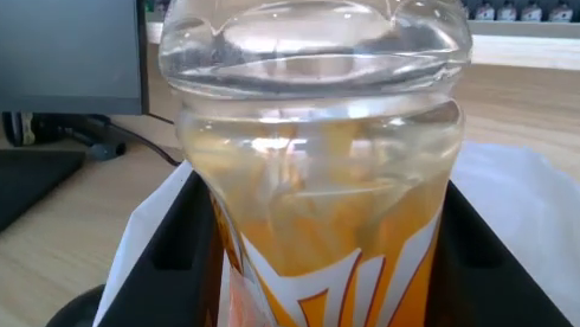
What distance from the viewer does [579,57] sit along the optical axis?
262 millimetres

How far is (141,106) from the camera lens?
0.363m

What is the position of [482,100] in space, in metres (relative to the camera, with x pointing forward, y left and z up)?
(0.371, -0.183, 0.060)

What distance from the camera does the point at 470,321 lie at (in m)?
0.071

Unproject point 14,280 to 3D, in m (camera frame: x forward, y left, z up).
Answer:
(0.315, 0.226, -0.096)

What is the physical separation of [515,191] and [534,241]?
0.028 metres

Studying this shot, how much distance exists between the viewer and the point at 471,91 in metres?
0.372

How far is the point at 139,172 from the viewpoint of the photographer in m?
0.483

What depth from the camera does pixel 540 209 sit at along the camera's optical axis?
0.189m

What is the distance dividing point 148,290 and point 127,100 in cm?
32.2

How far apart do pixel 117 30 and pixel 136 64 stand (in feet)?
0.110

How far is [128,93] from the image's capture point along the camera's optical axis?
360mm

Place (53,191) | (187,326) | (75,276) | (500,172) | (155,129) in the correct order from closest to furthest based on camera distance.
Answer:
(187,326), (500,172), (75,276), (53,191), (155,129)

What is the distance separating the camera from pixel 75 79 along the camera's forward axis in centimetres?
36.1

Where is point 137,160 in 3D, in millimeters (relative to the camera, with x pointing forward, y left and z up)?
(513, 201, 4)

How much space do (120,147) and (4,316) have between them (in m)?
0.279

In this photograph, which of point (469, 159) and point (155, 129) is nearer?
point (469, 159)

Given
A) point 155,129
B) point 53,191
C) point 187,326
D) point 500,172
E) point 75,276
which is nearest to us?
point 187,326

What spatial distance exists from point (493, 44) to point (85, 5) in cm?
33.8

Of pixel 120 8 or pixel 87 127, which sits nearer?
pixel 120 8

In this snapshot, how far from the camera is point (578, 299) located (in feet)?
0.619

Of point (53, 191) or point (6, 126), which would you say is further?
point (6, 126)

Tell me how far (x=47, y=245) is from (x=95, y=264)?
0.062 m
